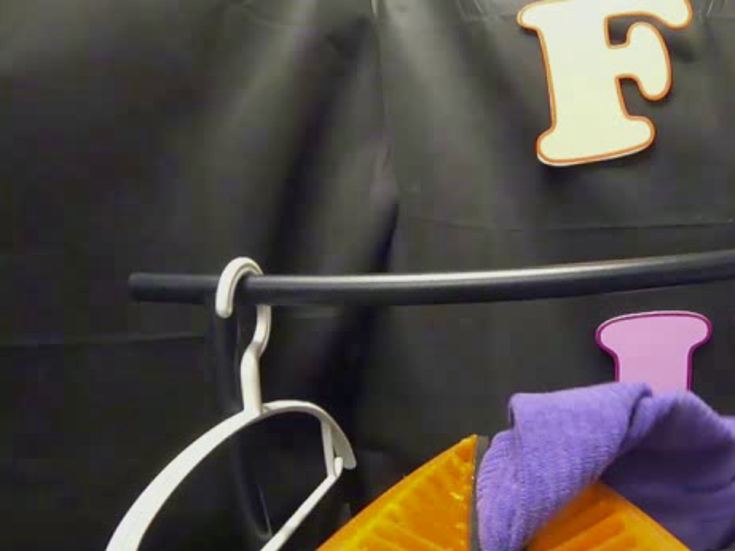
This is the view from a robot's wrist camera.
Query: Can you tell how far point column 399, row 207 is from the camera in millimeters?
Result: ~691 mm
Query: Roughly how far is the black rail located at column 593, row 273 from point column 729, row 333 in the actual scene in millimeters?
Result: ~491 mm
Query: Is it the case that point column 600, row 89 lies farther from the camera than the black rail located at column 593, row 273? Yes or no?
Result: yes
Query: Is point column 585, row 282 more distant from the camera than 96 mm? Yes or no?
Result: yes
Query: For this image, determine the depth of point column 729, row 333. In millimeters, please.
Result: ~543 mm
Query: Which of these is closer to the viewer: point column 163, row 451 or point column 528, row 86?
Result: point column 163, row 451
